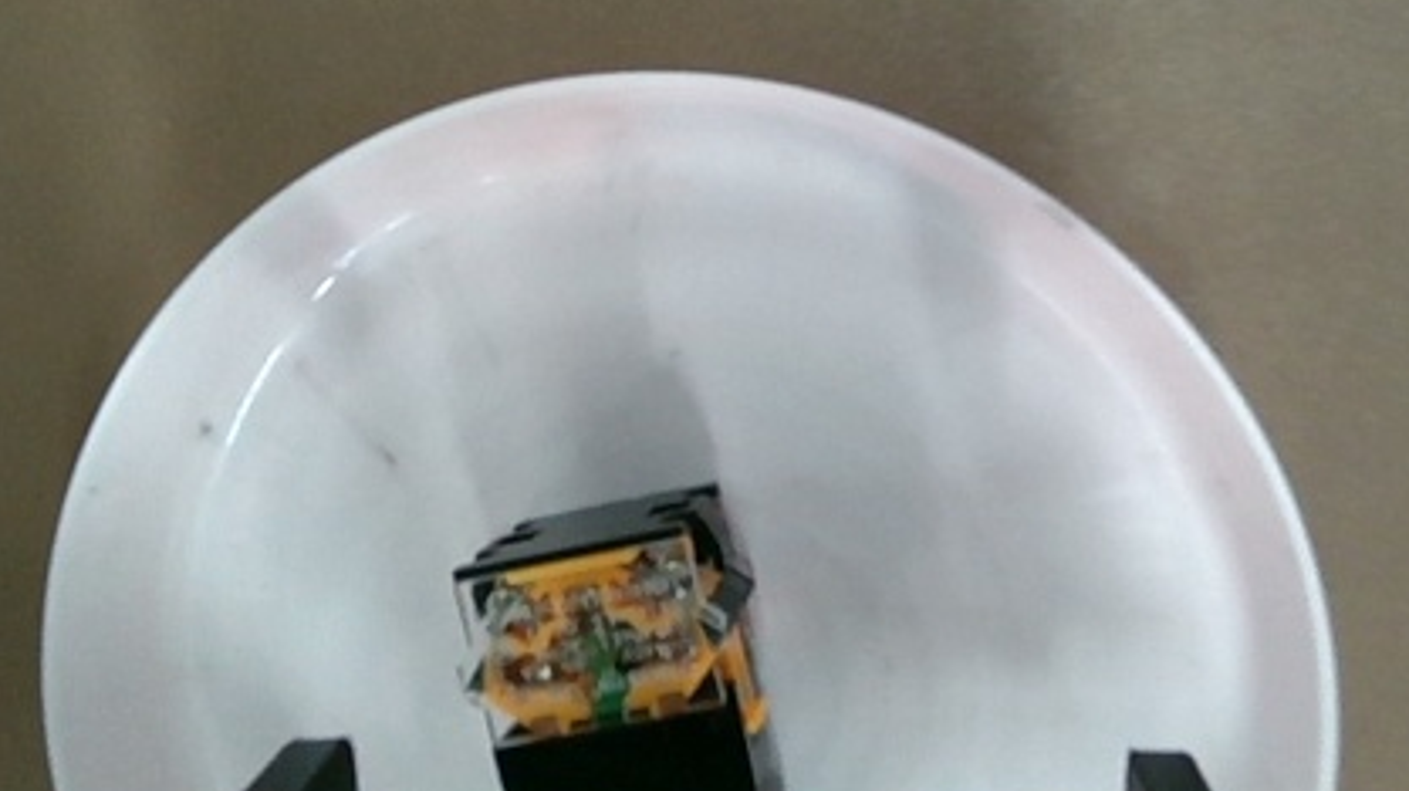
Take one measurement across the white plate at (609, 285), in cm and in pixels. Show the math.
Actual size ≈ 18.3 cm
Opposite edges: (52, 593), (1319, 593)
Apparent size = 1319 − 52 = 1267 px
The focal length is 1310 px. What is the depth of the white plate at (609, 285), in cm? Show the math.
Depth = focal length × actual size ÷ apparent size = 1310 × 18.3 ÷ 1267 = 18.9 cm
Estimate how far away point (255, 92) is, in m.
0.197
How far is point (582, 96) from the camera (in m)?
0.177
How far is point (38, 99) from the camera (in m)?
0.200
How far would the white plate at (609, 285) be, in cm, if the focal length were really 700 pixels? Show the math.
Depth = focal length × actual size ÷ apparent size = 700 × 18.3 ÷ 1267 = 10.1 cm
